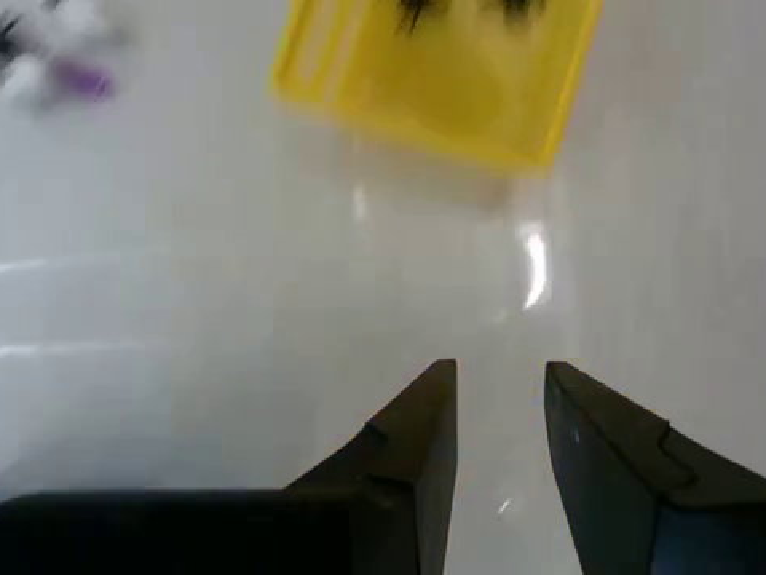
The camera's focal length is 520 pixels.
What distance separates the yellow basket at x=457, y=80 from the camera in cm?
25.0
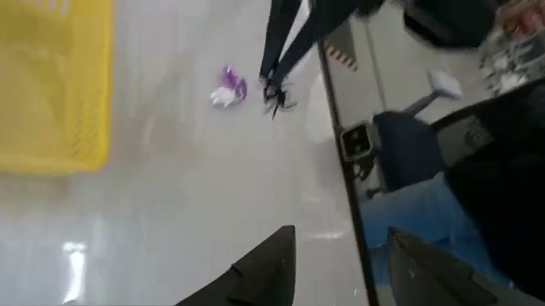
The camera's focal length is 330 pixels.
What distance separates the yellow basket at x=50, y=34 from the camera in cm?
23.4
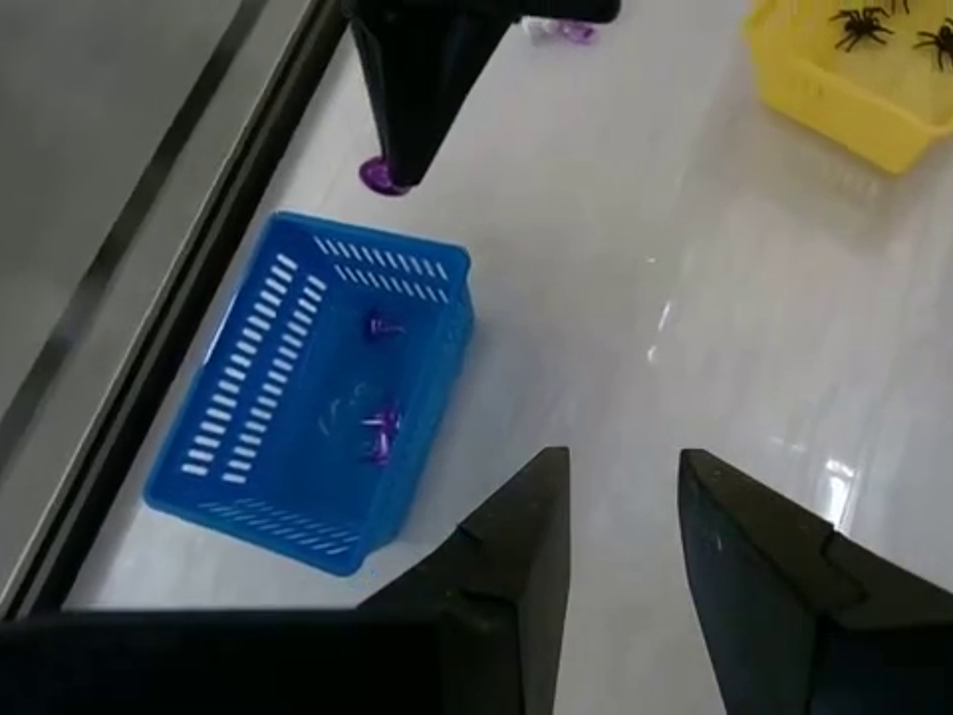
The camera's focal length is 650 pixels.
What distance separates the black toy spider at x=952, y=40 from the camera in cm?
34.8
